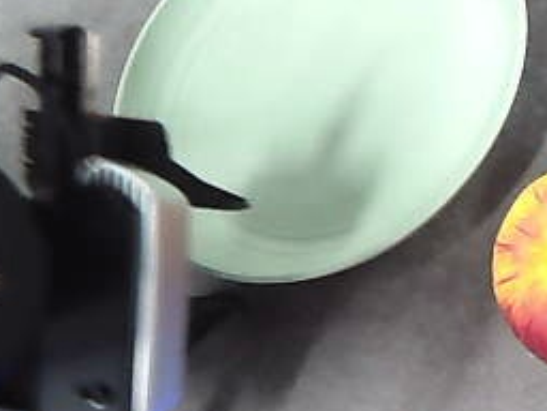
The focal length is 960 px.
Where along the depth axis is point (54, 5), counting from the camera?
1) 105.9 cm
2) 369.0 cm
3) 56.7 cm
4) 197.7 cm

3) 56.7 cm

For point (263, 28) and point (122, 367), which is farther from the camera?
1) point (122, 367)
2) point (263, 28)

2) point (263, 28)

Tell me the distance from the viewpoint to point (270, 125).
1) 45.7 cm
2) 65.1 cm

1) 45.7 cm

What's the distance from my viewpoint to point (486, 80)?
1) 21.5 cm
2) 143.4 cm
3) 76.2 cm
4) 40.5 cm

4) 40.5 cm

Looking at this photo, what's the depth of point (407, 210)?
1) 22.7 cm
2) 39.8 cm

2) 39.8 cm

